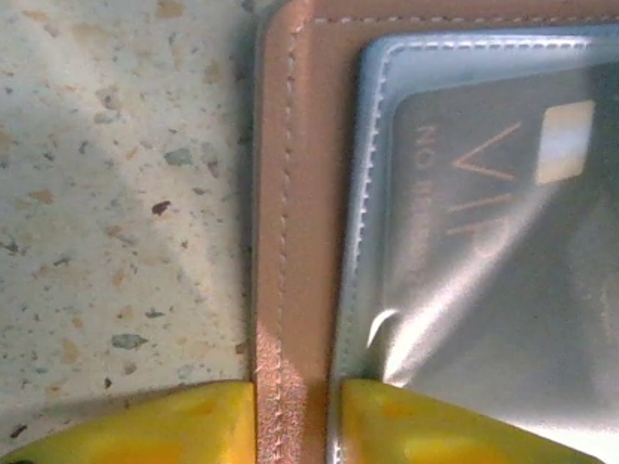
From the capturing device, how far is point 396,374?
8.9 cm

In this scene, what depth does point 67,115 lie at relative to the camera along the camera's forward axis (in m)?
0.065

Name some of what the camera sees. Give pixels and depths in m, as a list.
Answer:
- pinkish-tan card holder (296, 208): 0.075 m

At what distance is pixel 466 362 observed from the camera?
0.300 ft

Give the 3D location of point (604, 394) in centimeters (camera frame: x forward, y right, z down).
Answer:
(10.2, 5.0, 2.8)

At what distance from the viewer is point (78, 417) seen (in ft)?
0.270

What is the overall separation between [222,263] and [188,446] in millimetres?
24

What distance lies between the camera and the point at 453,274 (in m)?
0.084

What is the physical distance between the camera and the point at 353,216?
76 mm

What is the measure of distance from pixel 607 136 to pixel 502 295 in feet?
0.090

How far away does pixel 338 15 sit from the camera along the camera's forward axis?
0.068 meters

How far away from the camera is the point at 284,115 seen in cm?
7.0

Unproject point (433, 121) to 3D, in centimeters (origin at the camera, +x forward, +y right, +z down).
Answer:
(7.4, 1.6, -1.4)

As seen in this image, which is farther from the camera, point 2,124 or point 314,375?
point 314,375

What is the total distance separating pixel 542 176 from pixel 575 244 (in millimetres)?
13

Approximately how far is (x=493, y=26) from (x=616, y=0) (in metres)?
0.021
